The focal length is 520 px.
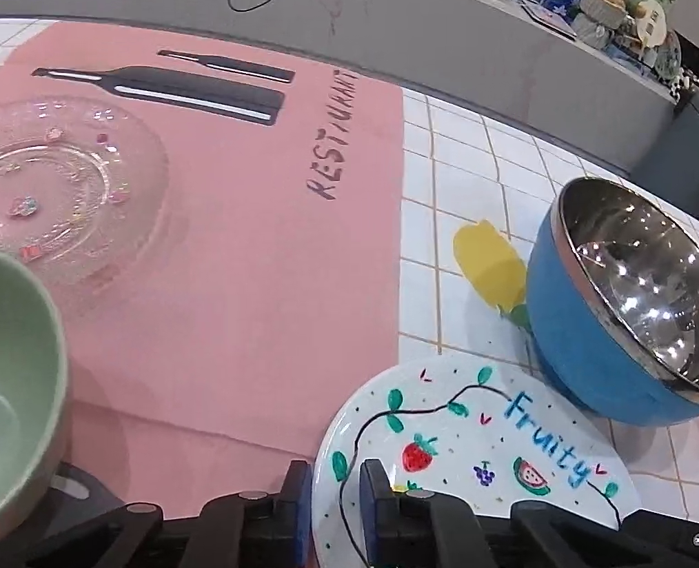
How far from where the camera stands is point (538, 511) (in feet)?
0.286

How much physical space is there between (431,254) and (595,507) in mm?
148

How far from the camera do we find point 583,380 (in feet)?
0.640

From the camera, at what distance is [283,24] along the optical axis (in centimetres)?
122.0

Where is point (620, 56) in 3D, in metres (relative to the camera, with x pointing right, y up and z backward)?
(0.794, 0.699, -1.261)

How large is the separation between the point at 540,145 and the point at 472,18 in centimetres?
97.5

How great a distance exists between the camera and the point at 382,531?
3.74 inches

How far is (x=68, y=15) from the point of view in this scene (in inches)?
45.71

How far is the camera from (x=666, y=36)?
126.2cm

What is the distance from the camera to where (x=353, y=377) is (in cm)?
20.2

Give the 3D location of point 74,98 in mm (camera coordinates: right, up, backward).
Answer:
(-167, 120, -271)

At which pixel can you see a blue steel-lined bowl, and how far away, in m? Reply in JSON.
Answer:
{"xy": [629, 302], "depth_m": 0.227}

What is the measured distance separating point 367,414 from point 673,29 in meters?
1.764

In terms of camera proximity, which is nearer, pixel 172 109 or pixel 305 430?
pixel 305 430

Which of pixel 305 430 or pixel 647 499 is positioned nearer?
pixel 305 430

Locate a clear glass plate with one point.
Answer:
(30, 194)

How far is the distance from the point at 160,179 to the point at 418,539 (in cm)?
21.4

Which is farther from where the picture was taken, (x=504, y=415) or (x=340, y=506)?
(x=504, y=415)

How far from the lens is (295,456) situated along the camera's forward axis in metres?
0.173
